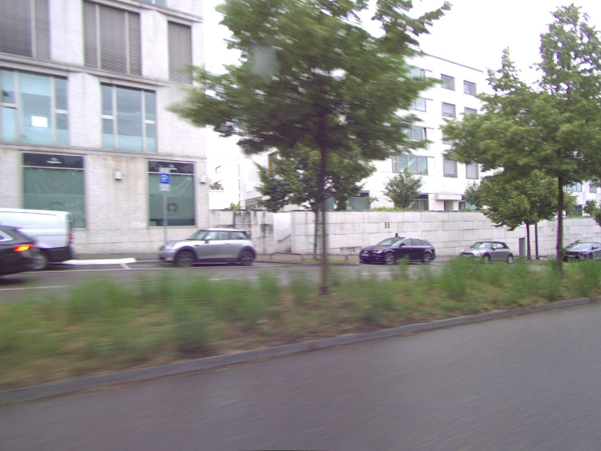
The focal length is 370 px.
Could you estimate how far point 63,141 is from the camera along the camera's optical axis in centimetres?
1805

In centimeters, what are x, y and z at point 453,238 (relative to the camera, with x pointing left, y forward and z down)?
(-1368, 3361, 109)

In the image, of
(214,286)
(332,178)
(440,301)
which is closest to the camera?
(214,286)

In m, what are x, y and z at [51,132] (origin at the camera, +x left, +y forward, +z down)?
(12.24, 17.72, -4.41)

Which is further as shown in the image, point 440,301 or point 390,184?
point 390,184

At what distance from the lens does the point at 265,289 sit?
6.31 m

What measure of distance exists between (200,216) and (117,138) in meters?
5.94

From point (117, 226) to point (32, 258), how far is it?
34.2 ft

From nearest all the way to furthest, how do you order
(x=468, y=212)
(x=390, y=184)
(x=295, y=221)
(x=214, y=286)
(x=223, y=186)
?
(x=214, y=286) → (x=295, y=221) → (x=390, y=184) → (x=468, y=212) → (x=223, y=186)

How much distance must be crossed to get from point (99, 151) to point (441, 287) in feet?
57.9

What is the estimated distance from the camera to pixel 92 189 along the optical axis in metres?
18.3

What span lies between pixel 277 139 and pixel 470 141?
793cm

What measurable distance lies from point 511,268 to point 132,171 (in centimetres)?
1771

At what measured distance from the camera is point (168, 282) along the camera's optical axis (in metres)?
5.43

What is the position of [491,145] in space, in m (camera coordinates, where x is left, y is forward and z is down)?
(-5.07, 10.09, -2.05)

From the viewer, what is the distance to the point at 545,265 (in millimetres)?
12438

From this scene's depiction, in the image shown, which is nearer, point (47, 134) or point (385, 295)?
point (385, 295)

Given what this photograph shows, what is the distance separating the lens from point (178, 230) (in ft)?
67.6

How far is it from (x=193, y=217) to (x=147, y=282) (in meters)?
15.5

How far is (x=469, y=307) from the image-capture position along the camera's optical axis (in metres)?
6.96

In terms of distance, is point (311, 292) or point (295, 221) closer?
point (311, 292)

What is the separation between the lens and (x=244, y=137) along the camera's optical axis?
677cm

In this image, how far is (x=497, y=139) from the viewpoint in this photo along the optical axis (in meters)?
11.0
